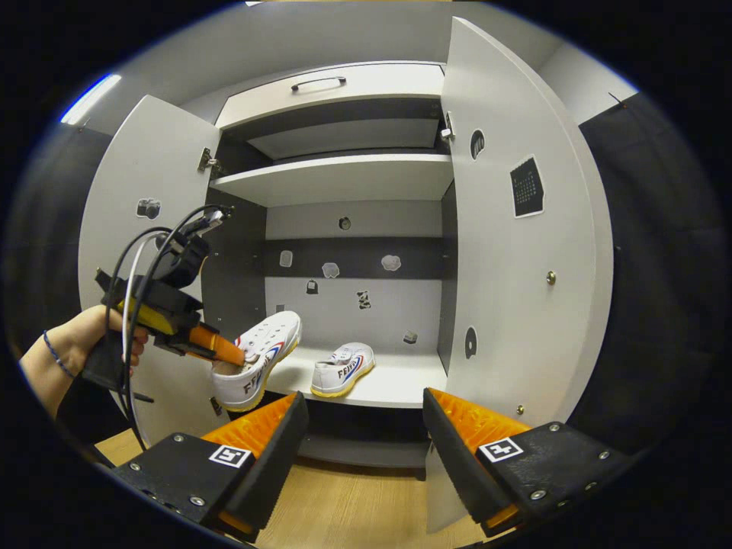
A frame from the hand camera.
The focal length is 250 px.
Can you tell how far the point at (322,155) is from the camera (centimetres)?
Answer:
Around 63.4 centimetres.
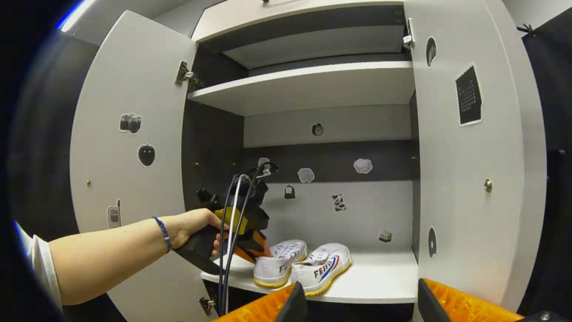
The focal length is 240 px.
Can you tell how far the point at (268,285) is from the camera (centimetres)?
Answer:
Around 40.6 centimetres.
